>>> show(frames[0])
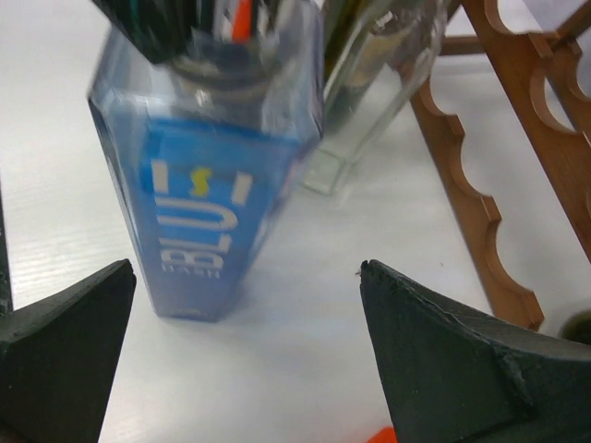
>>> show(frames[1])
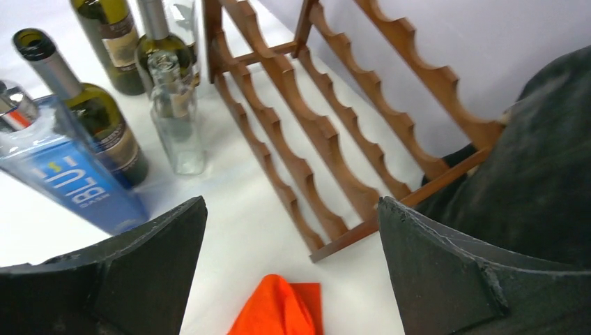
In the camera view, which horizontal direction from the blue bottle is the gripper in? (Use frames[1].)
right

